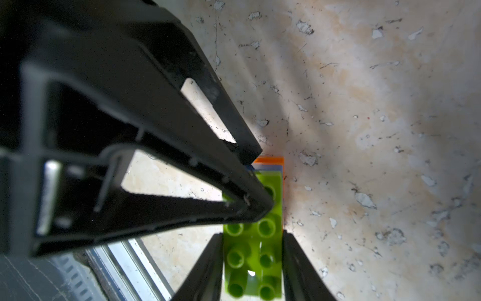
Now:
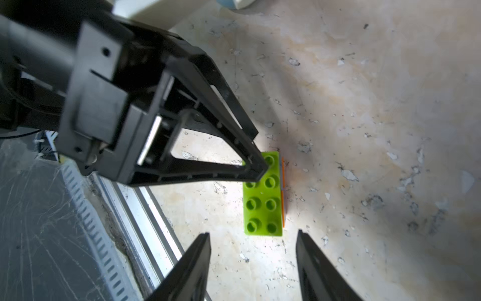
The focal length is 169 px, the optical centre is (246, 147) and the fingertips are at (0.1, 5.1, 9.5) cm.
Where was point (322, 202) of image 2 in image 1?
[325, 229]
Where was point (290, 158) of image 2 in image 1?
[289, 171]
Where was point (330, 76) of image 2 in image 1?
[358, 55]
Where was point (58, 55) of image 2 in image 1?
out of view
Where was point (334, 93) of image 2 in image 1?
[360, 83]
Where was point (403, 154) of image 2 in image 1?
[444, 181]
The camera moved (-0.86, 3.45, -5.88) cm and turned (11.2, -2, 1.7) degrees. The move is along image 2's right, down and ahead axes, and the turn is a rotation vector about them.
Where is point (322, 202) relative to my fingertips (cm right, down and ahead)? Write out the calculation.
In image 1: (325, 229)
Lens distortion: small
Corrected for the turn = (325, 229) rotated by (-11.2, 2, -1.7) degrees = (346, 274)
Disparity in y = 274 - 202 = 72 px
Pixels from centre = 274 - 147 = 127 px
Depth = (focal length × move down - pixels from centre × move ahead) / disparity = (169 × 3.45 - 127 × (-5.88)) / 72 = (583.05 - (-746.76)) / 72 = 1329.81 / 72 = 18.5 cm
Right of the camera ≈ 8.3 cm
Down from the camera ≈ 5.6 cm
Offset = (right, down, depth) - fingertips = (8.3, 5.6, 18.5) - (0.1, 5.1, 9.5) = (8.2, 0.5, 9.0) cm
Between the fingers? no
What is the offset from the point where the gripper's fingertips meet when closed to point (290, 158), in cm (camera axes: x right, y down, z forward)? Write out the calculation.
In image 1: (289, 171)
Lens distortion: small
Corrected for the turn = (289, 171) rotated by (-11.2, 2, -1.7) degrees = (299, 205)
Disparity in y = 205 - 158 = 47 px
Pixels from centre = 205 - 147 = 58 px
Depth = (focal length × move down - pixels from centre × move ahead) / disparity = (169 × 3.45 - 58 × (-5.88)) / 47 = (583.05 - (-341.04)) / 47 = 924.09 / 47 = 19.7 cm
Right of the camera = (x - centre x) × depth / focal length = (290 - 246) × 19.7 / 169 = 5.1 cm
Down from the camera = (y - centre y) × depth / focal length = (158 - 147) × 19.7 / 169 = 1.3 cm
Offset = (right, down, depth) - fingertips = (5.1, 1.3, 19.7) - (0.1, 5.1, 9.5) = (5.0, -3.8, 10.2) cm
Between the fingers? no
